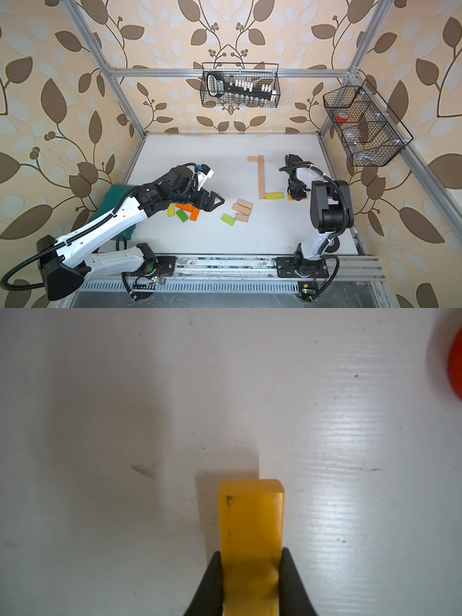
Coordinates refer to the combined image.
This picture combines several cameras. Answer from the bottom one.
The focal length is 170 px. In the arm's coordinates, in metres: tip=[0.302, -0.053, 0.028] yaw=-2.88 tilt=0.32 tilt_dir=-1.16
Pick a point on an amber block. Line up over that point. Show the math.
Amber block: pixel (251, 520)
Spot straight below the gripper: (246, 559)
Error right in the picture ≈ 0.002 m
Error up in the picture ≈ 0.028 m
Picture right, in the arm's axes = (cos(yaw), sin(yaw)) = (cos(-2.88), sin(-2.88)) = (-0.966, -0.259)
Picture up, in the arm's axes = (-sin(yaw), cos(yaw)) = (0.259, -0.966)
Move = error right × picture right + error up × picture up = 0.002 × (-0.966, -0.259) + 0.028 × (0.259, -0.966) = (0.005, -0.028) m
New position = tip + move = (0.302, -0.053) + (0.005, -0.028) = (0.307, -0.081) m
Length of the move = √(0.005² + (-0.028)²) = 0.028 m
Lined up already (within 0.02 m)? 0.028 ≥ 0.02, so no
